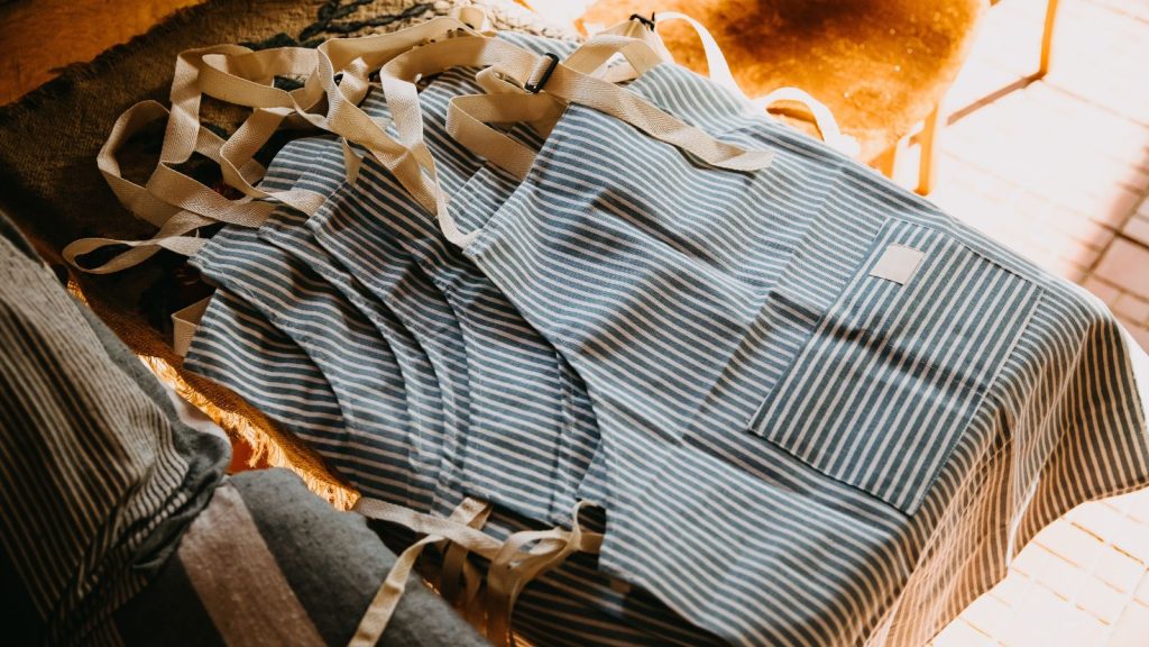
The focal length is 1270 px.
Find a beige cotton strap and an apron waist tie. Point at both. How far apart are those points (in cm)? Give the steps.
Beige cotton strap: pixel (557, 89), depth ≈ 112.7 cm
Apron waist tie: pixel (458, 566), depth ≈ 96.0 cm
Difference in the image plane ≈ 39.7 cm
Depth difference = 112.7 − 96.0 = 16.7 cm
Total distance = √(difference in the image plane² + depth difference²) = √(39.7² + 16.7²) = 43.1 cm
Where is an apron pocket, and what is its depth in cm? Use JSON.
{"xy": [899, 364], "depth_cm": 97.9}
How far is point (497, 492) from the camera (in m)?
0.970
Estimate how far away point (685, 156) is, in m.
1.122
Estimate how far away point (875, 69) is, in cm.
140.8
